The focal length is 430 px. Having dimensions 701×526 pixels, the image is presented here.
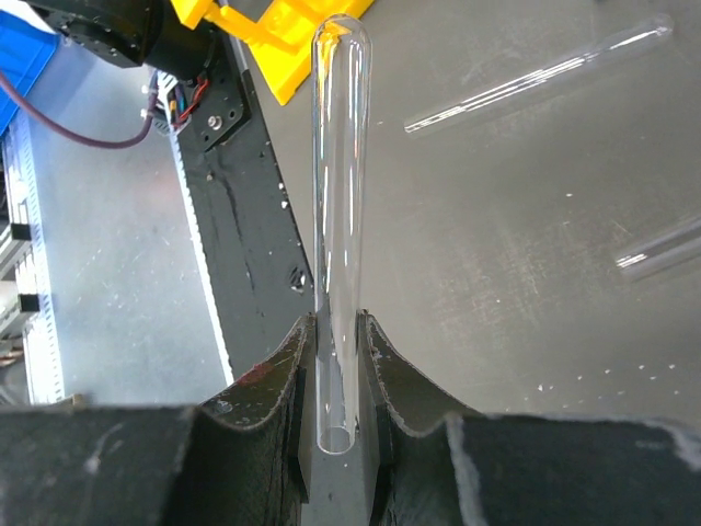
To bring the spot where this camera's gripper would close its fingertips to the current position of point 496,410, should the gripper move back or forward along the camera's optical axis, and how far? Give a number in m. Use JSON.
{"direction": "forward", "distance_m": 0.111}

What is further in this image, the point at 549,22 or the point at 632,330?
the point at 549,22

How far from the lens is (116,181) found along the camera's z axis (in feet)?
1.74

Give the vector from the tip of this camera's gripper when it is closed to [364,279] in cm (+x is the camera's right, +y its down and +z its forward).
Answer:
(1.4, -1.0, 17.0)

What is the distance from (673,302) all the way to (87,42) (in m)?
0.44

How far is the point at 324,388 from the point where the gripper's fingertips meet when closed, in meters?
0.03

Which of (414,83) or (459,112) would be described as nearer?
(459,112)

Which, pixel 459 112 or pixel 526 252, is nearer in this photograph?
pixel 526 252

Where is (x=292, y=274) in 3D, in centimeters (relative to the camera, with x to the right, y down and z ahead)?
(-4.8, 0.6, 35.7)

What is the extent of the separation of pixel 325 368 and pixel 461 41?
24.9 cm

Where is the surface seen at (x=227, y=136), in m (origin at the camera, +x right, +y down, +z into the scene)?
(-0.118, -0.125, 0.409)

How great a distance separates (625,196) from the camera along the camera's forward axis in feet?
0.74

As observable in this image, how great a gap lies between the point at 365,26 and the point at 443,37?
68 millimetres

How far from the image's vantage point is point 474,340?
270mm

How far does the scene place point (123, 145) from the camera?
484 millimetres

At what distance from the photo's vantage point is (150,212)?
482 millimetres

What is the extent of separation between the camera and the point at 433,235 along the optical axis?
0.946ft

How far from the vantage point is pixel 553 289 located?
0.801 feet

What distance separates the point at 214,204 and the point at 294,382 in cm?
36.1

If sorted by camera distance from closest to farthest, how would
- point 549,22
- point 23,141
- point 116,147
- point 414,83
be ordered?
point 549,22, point 414,83, point 116,147, point 23,141

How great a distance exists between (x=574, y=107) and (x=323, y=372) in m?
0.21

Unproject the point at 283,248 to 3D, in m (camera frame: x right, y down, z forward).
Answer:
(-0.057, -0.016, 0.364)

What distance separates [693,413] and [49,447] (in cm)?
26.4

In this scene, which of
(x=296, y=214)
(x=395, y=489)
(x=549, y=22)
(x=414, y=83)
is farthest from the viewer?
(x=296, y=214)

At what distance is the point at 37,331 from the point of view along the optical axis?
648mm

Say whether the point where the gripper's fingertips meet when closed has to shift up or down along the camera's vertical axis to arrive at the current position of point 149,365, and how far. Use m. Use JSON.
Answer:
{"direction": "down", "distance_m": 0.089}

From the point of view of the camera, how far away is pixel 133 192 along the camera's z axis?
1.661 ft
